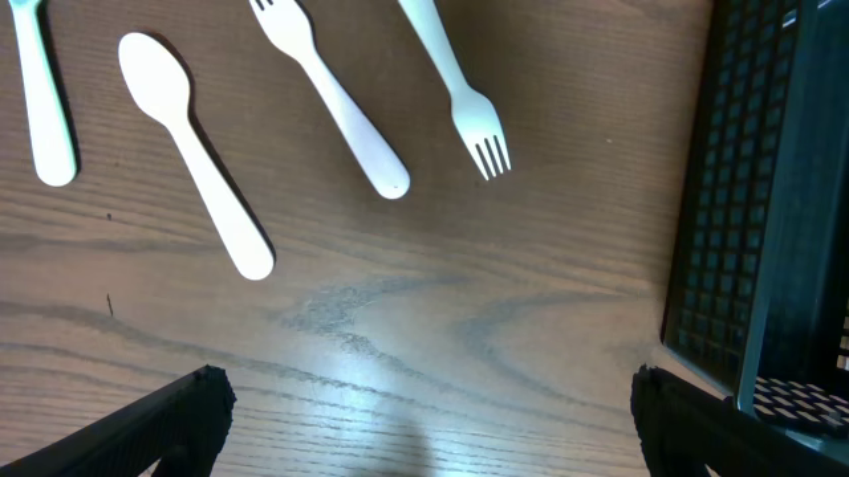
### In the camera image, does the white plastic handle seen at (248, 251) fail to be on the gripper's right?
Yes

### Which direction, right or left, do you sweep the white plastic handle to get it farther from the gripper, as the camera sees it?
Left

